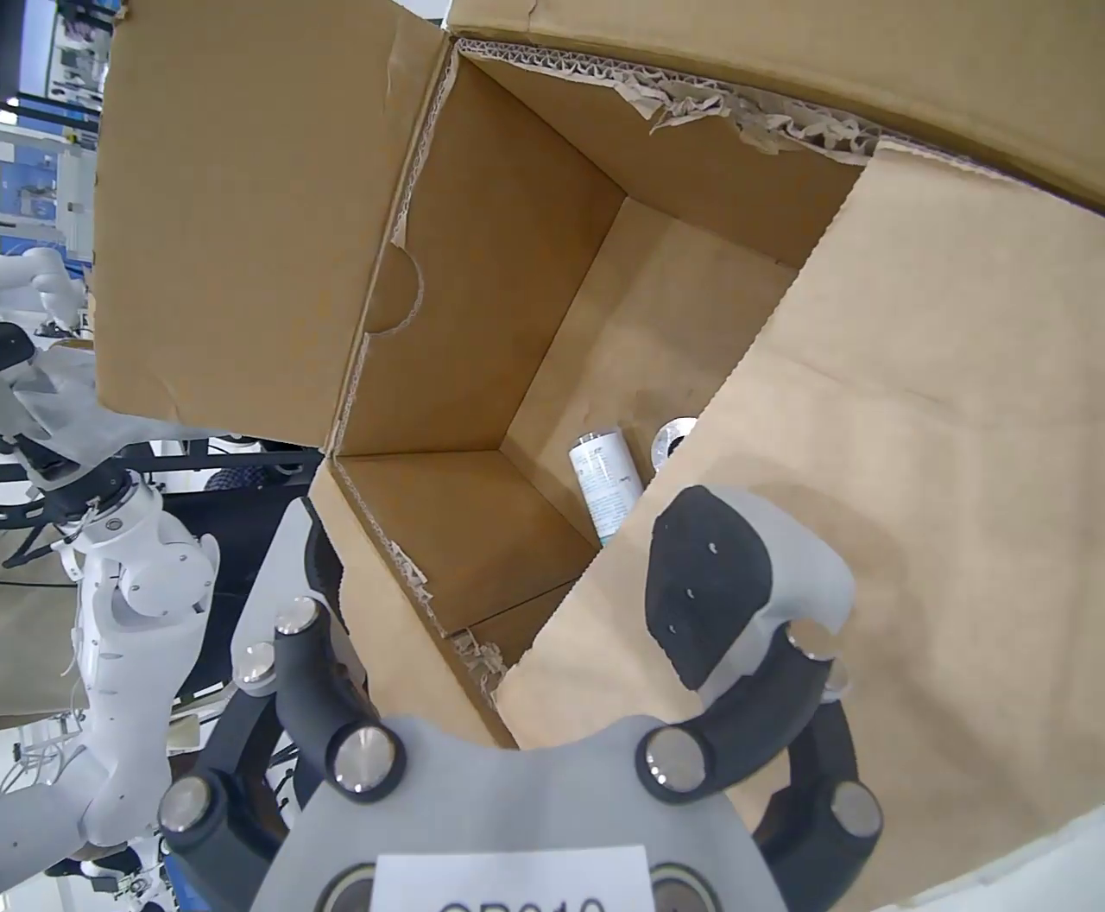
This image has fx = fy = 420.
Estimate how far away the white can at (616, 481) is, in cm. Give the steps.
Real size: about 3.9 cm
Edges: (582, 494), (637, 474)
Apparent size = sqrt((637 - 582)^2 + (494 - 474)^2) = 59 px
Distance = focal length * real size / apparent size = 420 * 3.9 / 59 = 27.8 cm
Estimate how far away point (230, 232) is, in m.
0.19
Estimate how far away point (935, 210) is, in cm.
8.3
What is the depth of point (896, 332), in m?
0.09
